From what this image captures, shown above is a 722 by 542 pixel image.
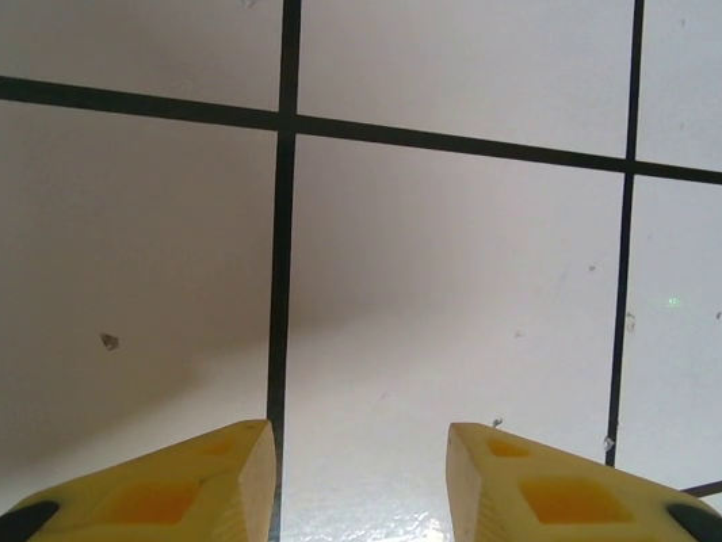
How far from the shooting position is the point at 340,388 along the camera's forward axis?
0.119m

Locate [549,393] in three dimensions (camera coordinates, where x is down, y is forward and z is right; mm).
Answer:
(33, 144, 50)

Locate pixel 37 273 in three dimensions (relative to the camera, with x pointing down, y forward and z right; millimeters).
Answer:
(0, 93, -57)

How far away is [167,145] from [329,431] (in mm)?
69

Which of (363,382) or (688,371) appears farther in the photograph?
(688,371)

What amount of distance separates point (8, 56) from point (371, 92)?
6.8 centimetres

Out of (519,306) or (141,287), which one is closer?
(141,287)

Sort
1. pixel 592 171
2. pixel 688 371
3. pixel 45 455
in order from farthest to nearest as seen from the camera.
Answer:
pixel 688 371, pixel 592 171, pixel 45 455

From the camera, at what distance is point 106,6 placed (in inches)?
3.68

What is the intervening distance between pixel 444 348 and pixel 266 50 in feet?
0.256

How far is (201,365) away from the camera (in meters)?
0.106

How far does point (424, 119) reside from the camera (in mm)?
122

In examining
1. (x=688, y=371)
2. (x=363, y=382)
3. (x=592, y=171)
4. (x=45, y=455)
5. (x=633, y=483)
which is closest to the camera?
(x=633, y=483)

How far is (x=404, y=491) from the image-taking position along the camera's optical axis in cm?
12.9

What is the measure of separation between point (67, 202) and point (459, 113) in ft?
0.282

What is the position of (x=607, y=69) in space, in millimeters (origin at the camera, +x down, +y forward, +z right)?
(-55, 144, 67)

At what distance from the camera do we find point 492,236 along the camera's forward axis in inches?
5.22

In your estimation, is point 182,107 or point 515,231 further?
point 515,231

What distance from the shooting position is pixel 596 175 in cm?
14.5

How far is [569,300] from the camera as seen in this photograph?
145 mm

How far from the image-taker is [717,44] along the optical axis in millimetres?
161

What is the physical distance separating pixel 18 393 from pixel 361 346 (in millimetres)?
66

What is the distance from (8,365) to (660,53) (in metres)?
0.177
